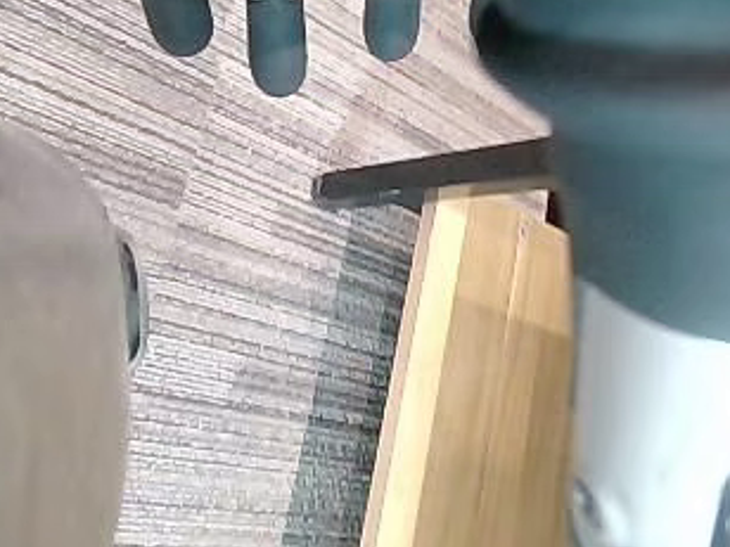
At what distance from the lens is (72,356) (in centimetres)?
8.6

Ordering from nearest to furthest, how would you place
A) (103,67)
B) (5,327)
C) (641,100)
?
(641,100) < (5,327) < (103,67)

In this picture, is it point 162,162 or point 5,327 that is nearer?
point 5,327

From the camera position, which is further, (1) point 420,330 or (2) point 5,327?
(1) point 420,330

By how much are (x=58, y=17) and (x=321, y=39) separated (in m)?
0.191

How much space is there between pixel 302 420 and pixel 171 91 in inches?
9.14

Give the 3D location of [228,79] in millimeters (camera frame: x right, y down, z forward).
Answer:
(-87, -124, 439)

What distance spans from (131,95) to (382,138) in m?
0.208

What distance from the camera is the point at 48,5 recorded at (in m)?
0.357

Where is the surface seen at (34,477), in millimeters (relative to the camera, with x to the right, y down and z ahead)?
(-35, 21, 75)

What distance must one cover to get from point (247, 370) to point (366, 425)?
0.377ft

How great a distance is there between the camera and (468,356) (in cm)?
44.5

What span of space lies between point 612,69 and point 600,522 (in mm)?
47

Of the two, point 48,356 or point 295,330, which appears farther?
point 295,330

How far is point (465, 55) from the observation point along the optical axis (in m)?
0.609

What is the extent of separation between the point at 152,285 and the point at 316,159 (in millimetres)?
150

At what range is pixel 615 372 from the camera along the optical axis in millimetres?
66

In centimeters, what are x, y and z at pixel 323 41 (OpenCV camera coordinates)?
(-3.0, -16.7, 49.5)

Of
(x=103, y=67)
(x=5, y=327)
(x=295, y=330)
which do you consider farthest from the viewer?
(x=295, y=330)

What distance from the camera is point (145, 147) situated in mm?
401

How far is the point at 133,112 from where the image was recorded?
1.294 ft

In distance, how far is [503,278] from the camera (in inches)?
17.96

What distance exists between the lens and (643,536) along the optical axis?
0.072 metres
